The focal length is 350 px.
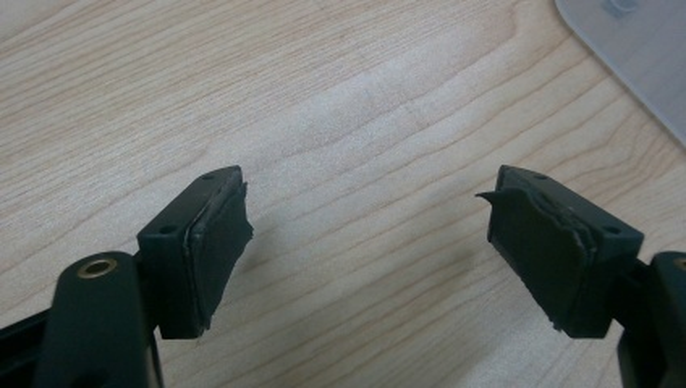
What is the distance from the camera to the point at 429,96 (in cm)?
12.8

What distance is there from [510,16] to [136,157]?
15.0 centimetres

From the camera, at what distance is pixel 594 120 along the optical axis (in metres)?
0.127

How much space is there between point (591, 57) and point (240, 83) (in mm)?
134

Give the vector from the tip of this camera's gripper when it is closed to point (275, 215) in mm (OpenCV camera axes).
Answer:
(-31, 5, 1)

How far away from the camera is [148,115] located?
0.122m

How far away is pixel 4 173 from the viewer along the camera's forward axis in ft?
0.373

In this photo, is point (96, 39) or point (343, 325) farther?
point (96, 39)

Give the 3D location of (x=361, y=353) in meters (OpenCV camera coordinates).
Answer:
(0.005, 0.046, 0.101)

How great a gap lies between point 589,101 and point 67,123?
7.36 inches

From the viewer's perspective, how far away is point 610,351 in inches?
4.06

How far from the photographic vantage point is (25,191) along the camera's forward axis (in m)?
0.112

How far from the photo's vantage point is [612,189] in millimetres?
119

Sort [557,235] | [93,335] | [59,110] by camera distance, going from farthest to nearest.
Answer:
[59,110], [557,235], [93,335]

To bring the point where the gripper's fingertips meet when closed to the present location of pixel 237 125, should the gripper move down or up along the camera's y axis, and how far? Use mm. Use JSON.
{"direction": "up", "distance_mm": 26}

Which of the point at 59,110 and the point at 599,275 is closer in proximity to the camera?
the point at 599,275

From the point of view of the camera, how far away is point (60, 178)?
0.114m

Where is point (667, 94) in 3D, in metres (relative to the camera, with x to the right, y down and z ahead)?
(0.118, -0.036, 0.127)

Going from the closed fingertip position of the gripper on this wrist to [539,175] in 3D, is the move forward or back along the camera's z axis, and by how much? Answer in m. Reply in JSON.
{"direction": "back", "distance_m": 0.023}

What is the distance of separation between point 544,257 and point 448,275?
3.5 cm

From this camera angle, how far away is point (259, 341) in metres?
0.101

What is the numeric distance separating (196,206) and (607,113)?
0.142 metres

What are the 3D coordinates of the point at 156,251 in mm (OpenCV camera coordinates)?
(-35, 11, 66)

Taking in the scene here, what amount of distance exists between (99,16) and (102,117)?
0.146 feet

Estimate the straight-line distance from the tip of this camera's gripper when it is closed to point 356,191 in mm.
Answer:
8

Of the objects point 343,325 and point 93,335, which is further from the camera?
point 343,325

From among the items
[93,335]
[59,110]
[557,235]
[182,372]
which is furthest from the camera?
[59,110]
